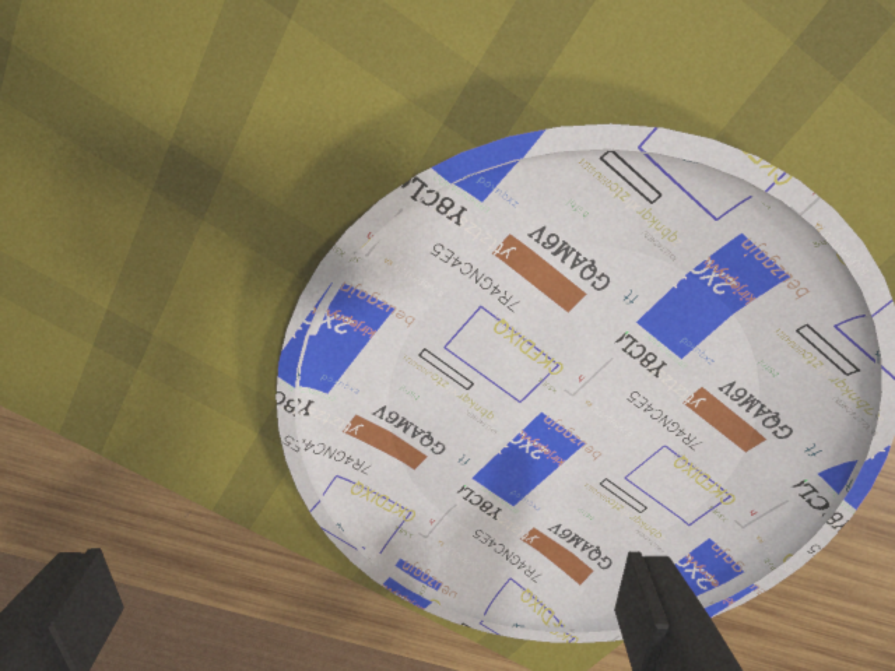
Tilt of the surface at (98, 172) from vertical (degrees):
90 degrees
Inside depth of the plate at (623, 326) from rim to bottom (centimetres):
1 centimeter
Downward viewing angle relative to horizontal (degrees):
64 degrees
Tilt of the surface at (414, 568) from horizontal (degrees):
29 degrees
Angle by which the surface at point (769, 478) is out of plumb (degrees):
74 degrees
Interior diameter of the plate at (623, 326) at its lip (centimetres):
15 centimeters
